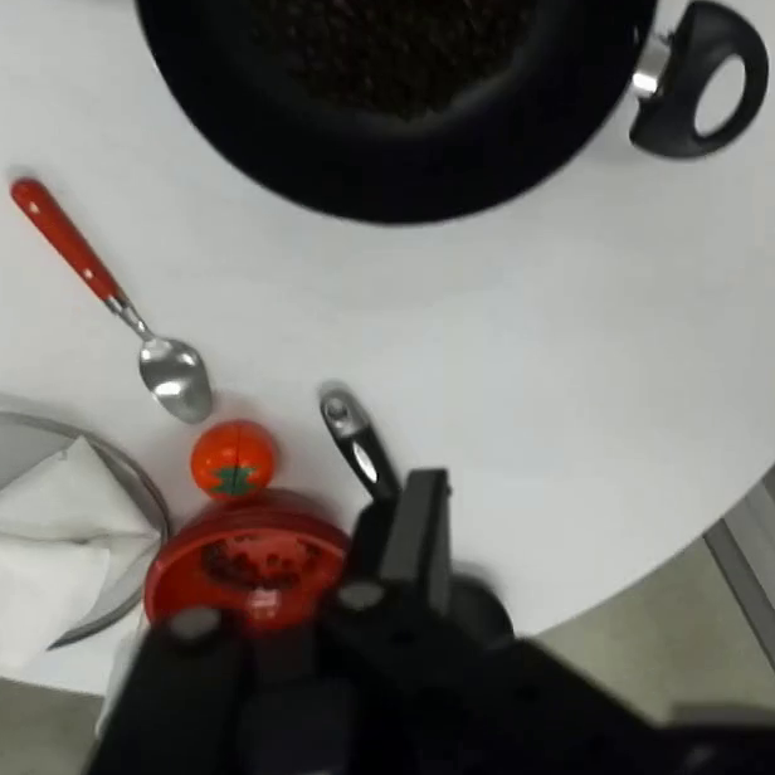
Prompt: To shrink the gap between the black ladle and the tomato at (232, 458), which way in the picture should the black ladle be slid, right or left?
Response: left

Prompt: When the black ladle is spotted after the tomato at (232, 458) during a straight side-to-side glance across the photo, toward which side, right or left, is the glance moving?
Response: right

